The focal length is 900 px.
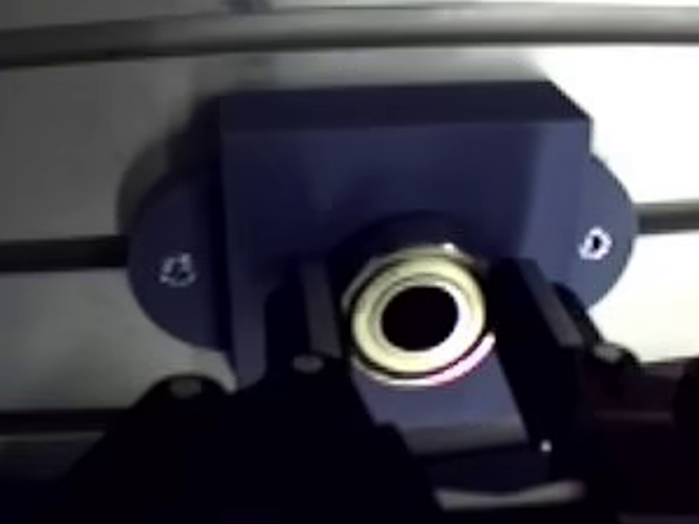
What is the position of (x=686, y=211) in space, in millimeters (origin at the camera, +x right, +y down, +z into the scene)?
(89, -12, 225)

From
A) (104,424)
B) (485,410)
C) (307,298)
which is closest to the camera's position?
(307,298)

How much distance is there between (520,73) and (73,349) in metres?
0.124

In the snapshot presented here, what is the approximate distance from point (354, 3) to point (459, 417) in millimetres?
96

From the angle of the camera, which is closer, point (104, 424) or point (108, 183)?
point (108, 183)

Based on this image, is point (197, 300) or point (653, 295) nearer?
point (197, 300)

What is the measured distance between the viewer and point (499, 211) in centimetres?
18.4

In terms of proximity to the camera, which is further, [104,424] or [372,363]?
[104,424]

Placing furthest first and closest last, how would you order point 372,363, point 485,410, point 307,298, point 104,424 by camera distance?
1. point 104,424
2. point 485,410
3. point 372,363
4. point 307,298

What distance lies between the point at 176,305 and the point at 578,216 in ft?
0.296

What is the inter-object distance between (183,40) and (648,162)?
11.4 centimetres

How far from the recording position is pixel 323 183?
175 millimetres

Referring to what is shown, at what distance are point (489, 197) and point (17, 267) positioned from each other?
4.31 inches

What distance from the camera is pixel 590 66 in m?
0.195

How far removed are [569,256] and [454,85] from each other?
44 mm

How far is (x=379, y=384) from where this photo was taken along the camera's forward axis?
0.195 metres

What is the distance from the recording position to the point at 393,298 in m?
0.182

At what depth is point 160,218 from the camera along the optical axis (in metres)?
0.190

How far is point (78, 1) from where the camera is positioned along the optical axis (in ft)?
0.563

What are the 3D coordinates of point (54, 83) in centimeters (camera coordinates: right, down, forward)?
(-6.2, -3.8, 18.0)

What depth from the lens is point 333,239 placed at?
181 mm

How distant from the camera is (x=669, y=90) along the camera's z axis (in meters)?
0.201

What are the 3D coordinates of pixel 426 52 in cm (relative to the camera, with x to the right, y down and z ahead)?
(1.7, -4.5, 18.8)
